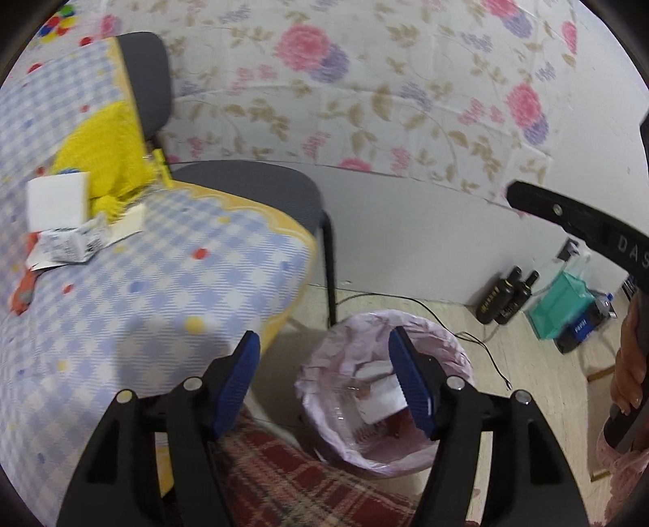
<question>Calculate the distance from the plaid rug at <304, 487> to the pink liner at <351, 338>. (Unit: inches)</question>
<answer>10in</answer>
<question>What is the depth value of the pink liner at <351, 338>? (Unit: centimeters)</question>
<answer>39cm</answer>
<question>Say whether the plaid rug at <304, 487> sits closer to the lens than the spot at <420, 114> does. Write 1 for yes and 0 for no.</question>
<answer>1</answer>
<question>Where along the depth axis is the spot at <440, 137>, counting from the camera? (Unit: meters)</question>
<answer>0.44m</answer>
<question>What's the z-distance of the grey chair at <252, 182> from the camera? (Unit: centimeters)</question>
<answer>32cm</answer>
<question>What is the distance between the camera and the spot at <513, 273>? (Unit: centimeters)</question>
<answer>62cm</answer>
